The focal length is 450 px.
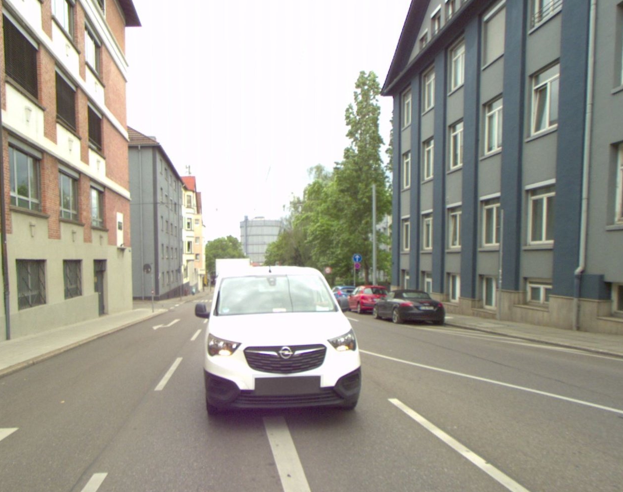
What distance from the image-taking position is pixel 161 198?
40.4 m

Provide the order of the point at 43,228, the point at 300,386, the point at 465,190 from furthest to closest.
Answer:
the point at 465,190 > the point at 43,228 > the point at 300,386

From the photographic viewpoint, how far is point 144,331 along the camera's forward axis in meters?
16.4

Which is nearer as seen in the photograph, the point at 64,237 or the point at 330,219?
the point at 64,237

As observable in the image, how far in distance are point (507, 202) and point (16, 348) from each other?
57.5 ft

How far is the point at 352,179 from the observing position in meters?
42.1

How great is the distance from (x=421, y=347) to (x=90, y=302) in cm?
1436

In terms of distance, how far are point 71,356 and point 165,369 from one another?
355 centimetres

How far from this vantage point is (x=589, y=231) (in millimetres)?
15091

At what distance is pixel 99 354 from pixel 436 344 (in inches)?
349

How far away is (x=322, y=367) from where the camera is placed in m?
4.58

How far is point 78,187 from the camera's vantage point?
60.4 ft

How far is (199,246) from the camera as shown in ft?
251

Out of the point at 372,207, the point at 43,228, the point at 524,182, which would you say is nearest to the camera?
the point at 43,228

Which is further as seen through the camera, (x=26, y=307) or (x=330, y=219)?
(x=330, y=219)

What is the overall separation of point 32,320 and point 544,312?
55.0 feet

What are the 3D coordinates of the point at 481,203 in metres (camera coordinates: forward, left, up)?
(21.00, -6.83, 1.68)

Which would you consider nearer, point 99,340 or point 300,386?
point 300,386

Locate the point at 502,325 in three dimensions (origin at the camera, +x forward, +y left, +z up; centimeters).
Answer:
(1794, -671, -296)

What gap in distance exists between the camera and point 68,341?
1251 centimetres

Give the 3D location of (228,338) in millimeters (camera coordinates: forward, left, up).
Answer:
(4930, 960, -1030)

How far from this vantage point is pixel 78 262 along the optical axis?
1815cm

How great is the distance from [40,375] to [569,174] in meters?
15.9
